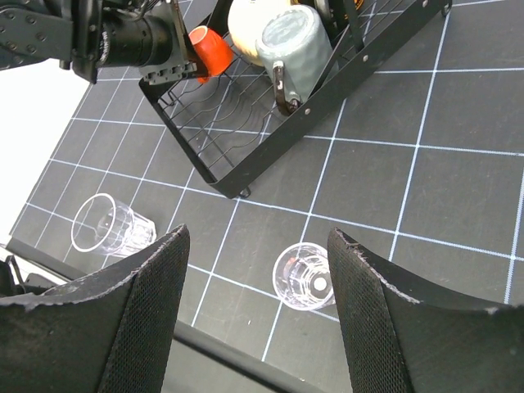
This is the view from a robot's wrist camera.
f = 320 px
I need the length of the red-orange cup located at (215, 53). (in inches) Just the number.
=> 2.8
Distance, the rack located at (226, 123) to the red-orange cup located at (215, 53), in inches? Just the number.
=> 4.1
